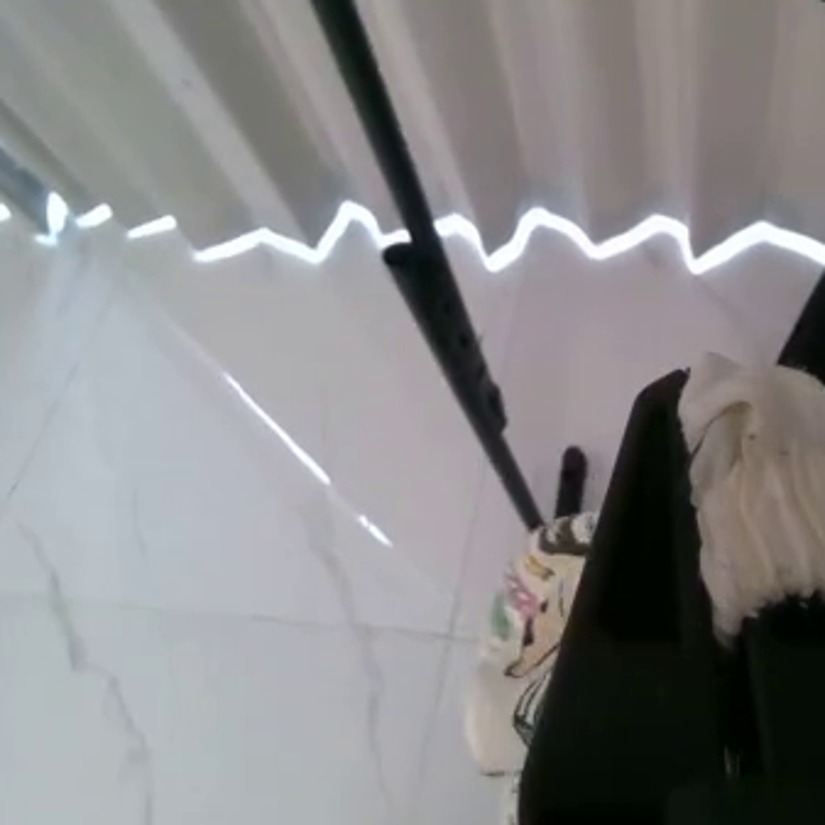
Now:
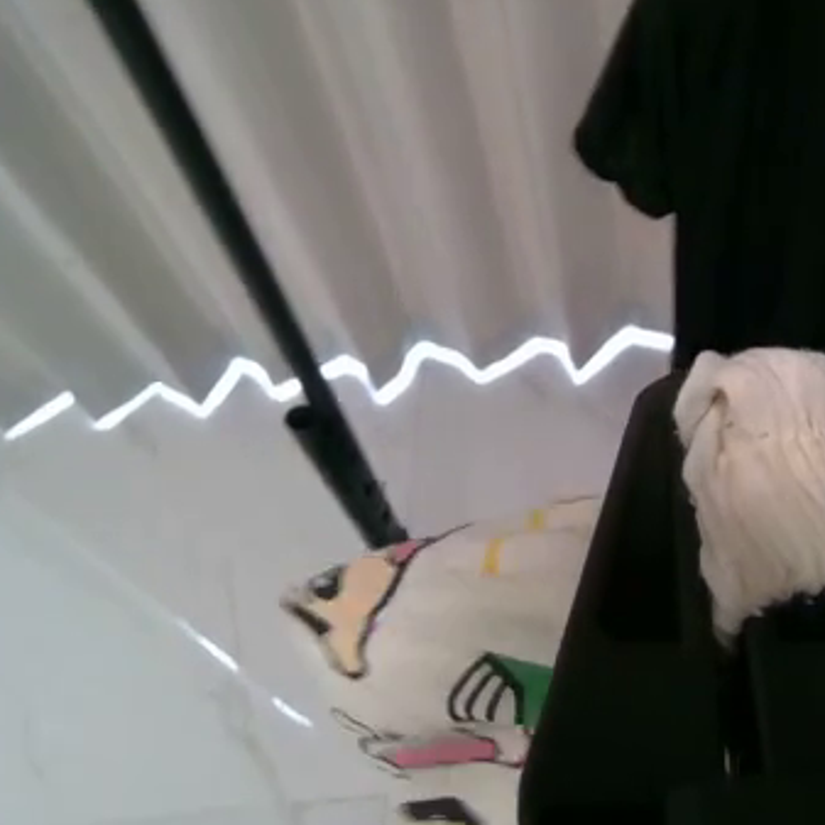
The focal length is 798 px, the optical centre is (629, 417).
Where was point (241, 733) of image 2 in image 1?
[322, 555]
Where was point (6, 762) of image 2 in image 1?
[114, 542]
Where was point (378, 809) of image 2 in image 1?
[442, 648]
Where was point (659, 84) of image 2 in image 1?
out of view
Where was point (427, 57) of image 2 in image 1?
out of view
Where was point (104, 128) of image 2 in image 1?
out of view
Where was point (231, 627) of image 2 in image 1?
[322, 454]
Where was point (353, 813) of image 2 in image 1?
[418, 649]
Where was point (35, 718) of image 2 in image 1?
[141, 507]
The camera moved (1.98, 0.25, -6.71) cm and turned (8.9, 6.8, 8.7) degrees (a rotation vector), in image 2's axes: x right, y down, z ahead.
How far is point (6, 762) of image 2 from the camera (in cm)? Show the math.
Same point in image 1: (114, 542)
Lens distortion: too large to triangulate
Depth by eye ≈ 116.4 cm
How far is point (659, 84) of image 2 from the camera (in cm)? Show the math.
Same point in image 1: out of view, so can't triangulate
Depth by eye ≈ 56.0 cm
